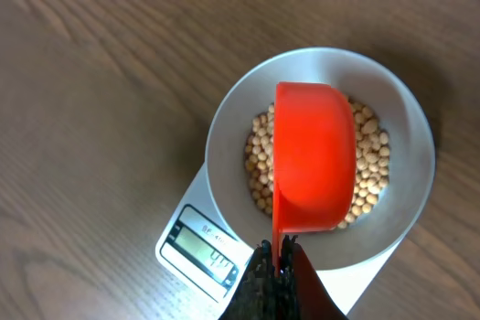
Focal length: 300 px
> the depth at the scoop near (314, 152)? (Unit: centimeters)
9.2 cm
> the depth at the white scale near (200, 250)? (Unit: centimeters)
23.9 cm
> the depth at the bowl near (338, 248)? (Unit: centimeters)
17.0 cm
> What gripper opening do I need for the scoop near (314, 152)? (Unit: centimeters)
2.7 cm
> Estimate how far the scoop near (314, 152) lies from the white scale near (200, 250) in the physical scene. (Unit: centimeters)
17.9 cm
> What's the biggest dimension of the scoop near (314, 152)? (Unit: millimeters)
51 mm
